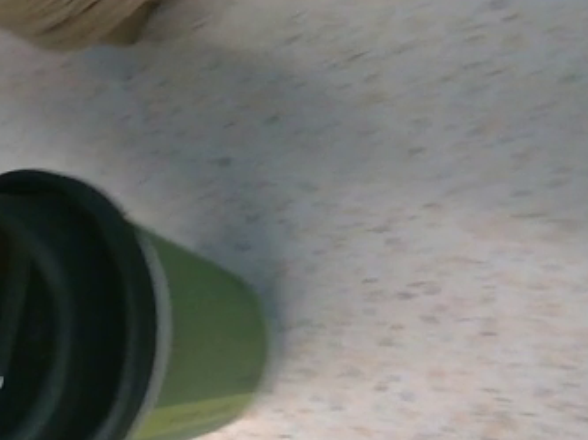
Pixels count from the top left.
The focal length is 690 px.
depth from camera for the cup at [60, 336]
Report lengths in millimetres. Around 156 millimetres.
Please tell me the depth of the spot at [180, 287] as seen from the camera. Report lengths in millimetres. Around 192 millimetres.
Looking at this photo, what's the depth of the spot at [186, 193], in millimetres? Around 300 millimetres.
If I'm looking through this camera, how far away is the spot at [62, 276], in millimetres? Around 159 millimetres.
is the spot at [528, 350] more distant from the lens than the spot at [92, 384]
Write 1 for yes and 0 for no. 1
